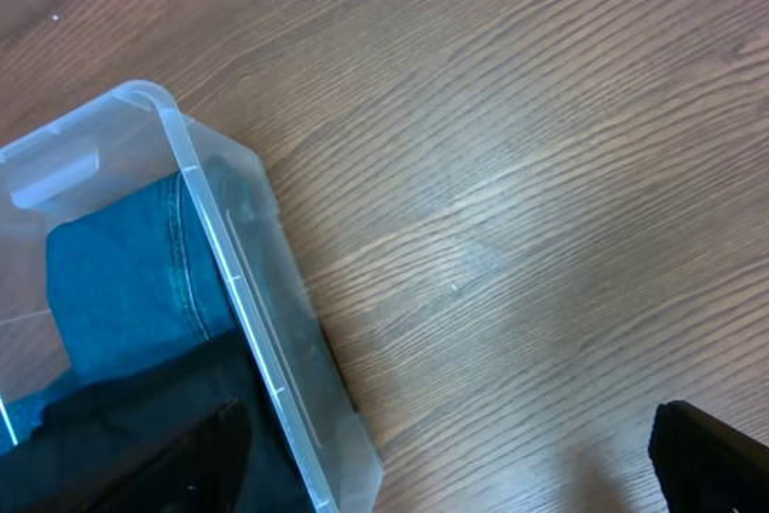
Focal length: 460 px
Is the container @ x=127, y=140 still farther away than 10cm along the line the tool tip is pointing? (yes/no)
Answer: yes
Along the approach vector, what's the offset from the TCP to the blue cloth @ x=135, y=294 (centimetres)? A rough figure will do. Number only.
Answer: 26
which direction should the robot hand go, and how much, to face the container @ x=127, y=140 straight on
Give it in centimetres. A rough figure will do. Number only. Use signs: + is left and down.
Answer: +26, +0
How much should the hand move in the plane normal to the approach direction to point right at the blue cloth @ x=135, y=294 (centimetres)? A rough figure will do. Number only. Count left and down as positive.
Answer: +26, +12
